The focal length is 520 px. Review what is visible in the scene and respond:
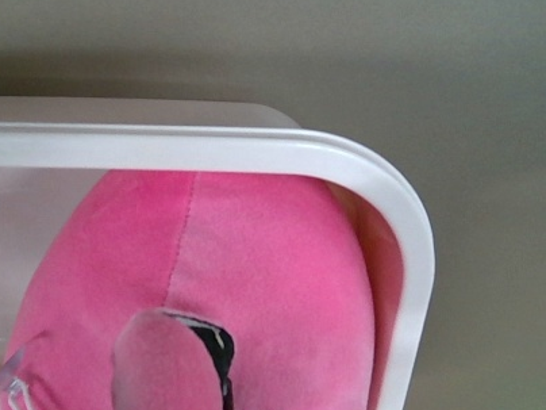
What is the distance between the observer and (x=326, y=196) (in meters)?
0.205

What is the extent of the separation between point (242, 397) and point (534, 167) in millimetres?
272

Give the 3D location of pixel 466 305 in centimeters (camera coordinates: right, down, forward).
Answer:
(13.9, 7.2, 38.8)

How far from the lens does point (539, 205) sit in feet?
1.173

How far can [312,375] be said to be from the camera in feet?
0.557

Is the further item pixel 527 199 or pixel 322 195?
pixel 527 199

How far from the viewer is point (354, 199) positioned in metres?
0.214

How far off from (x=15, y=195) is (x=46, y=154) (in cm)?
17.4

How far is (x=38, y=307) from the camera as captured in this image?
168 millimetres

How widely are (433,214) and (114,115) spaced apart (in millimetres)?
213

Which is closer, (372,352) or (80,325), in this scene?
(80,325)

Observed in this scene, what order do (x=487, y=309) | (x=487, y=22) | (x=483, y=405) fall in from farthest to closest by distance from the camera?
(x=483, y=405) > (x=487, y=309) > (x=487, y=22)

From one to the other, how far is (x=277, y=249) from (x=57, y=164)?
79 millimetres

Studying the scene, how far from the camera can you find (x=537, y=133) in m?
0.335

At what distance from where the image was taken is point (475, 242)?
365 mm

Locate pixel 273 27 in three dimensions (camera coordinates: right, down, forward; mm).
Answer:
(0, -97, 289)

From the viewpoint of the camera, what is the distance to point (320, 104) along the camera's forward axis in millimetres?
312

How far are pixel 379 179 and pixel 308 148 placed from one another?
26mm

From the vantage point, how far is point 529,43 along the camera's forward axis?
1.018 ft

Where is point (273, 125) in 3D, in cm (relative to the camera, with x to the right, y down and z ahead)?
(0.0, -3.9, 26.1)

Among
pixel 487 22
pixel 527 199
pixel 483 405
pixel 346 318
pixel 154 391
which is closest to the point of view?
pixel 154 391

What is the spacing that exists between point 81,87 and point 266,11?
0.367 feet

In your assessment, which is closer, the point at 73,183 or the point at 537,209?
the point at 73,183
